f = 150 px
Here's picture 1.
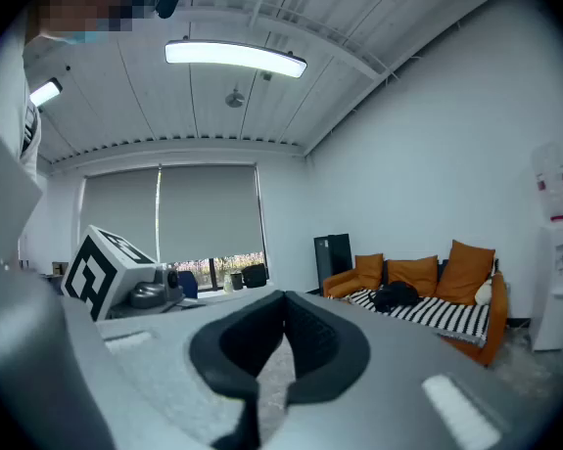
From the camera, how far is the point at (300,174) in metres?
Somewhere near 2.76 m.
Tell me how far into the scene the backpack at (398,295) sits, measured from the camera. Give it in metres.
Around 0.98 m.
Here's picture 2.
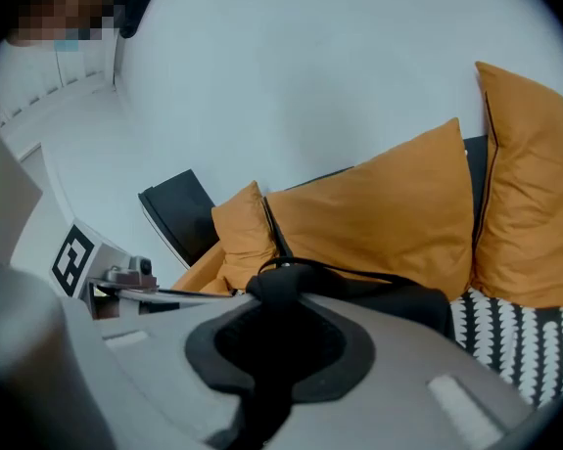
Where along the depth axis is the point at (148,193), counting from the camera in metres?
It's about 0.70 m away.
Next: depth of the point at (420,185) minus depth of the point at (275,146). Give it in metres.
Depth difference is -0.31 m.
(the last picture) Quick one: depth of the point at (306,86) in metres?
I'd estimate 0.33 m.
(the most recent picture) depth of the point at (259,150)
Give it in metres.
0.55 m from the camera.
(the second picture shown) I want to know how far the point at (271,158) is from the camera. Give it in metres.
Estimated at 0.55 m.
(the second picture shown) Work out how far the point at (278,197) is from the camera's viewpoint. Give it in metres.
Roughly 0.45 m from the viewpoint.
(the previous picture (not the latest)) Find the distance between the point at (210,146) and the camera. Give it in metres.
That's 2.12 m.
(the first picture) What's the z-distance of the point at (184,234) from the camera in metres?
2.07 m from the camera.
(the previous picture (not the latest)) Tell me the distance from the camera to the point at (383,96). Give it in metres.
It's about 1.23 m away.
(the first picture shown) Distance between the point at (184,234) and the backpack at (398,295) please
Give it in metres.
Straight line: 2.73 m.
